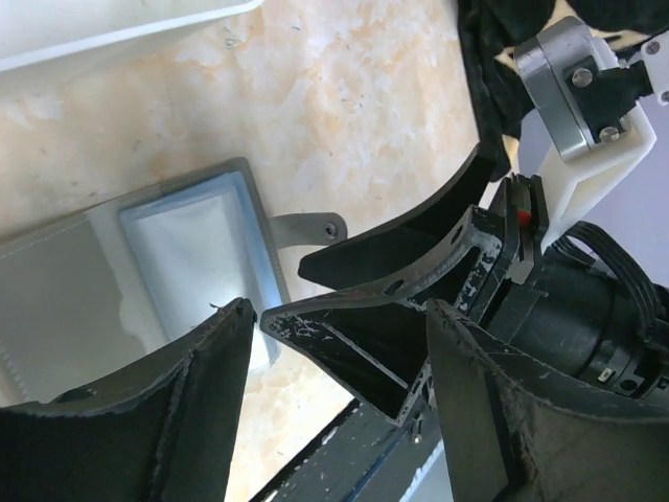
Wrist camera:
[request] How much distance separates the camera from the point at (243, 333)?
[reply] 13.5 cm
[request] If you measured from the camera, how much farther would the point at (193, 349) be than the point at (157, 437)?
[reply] 2.6 cm
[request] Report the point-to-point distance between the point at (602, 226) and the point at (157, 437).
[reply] 73.3 cm
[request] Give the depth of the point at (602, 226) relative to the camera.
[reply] 66.4 cm
